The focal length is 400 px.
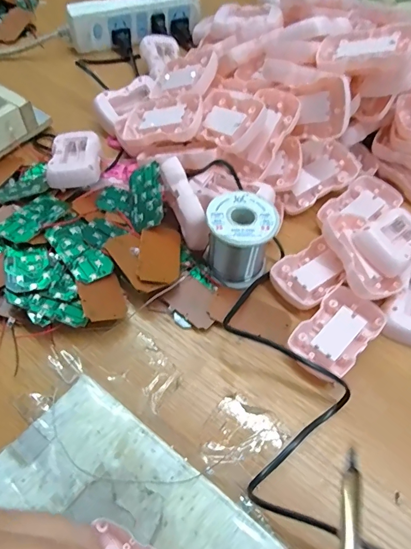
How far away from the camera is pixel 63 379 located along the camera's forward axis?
0.320 metres

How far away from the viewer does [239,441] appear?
11.80 inches

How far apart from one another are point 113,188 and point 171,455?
0.288 m

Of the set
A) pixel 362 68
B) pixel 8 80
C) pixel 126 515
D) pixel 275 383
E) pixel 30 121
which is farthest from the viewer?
pixel 8 80

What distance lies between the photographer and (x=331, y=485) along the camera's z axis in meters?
0.284

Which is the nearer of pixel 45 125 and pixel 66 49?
pixel 45 125

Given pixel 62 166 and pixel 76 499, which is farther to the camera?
pixel 62 166

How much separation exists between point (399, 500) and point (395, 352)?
11.9 centimetres

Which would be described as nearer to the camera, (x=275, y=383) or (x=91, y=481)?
(x=91, y=481)

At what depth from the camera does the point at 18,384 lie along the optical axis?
0.317 metres

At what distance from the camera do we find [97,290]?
1.173ft

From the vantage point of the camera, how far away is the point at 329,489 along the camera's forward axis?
0.282 m

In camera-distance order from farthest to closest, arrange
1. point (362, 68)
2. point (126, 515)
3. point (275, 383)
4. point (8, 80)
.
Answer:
point (8, 80), point (362, 68), point (275, 383), point (126, 515)

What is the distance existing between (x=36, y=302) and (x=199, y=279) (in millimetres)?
147

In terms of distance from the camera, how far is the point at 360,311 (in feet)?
1.205

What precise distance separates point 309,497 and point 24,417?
0.225 meters

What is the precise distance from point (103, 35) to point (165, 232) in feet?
1.312

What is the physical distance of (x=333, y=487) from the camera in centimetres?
28.2

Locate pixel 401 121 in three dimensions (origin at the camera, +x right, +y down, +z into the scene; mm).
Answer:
(208, -159, 465)

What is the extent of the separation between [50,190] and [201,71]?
0.686 feet

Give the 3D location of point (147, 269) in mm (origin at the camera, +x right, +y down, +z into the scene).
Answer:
(-53, -3, 365)

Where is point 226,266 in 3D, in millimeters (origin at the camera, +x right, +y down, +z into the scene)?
(20, -5, 389)

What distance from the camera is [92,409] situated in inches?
11.98
